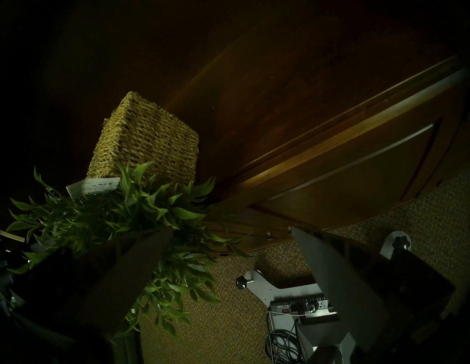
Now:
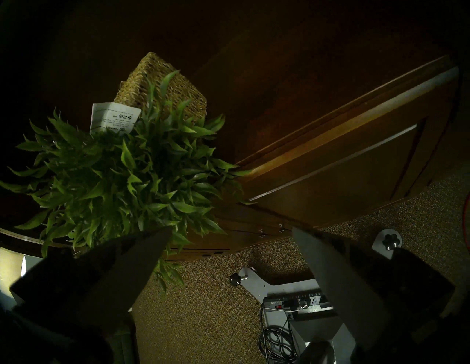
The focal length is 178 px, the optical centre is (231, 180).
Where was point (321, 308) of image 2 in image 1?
[329, 312]
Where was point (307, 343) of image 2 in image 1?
[314, 348]
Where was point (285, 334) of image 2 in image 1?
[292, 338]
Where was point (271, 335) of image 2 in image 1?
[278, 339]
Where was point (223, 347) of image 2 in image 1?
[228, 350]
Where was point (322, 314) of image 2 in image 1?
[330, 318]
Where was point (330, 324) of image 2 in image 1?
[338, 328]
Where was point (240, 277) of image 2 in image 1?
[246, 280]
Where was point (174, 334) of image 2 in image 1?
[179, 336]
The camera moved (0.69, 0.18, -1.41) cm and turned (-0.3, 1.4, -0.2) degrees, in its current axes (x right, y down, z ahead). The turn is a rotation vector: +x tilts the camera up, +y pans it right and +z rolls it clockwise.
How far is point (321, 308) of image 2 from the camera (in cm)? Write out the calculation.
In image 1: (329, 312)
Lens distortion: too large to triangulate
Estimated depth ≈ 61.8 cm
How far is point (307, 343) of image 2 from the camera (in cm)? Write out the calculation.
In image 1: (314, 348)
Lens distortion: too large to triangulate
Estimated depth ≈ 54.7 cm
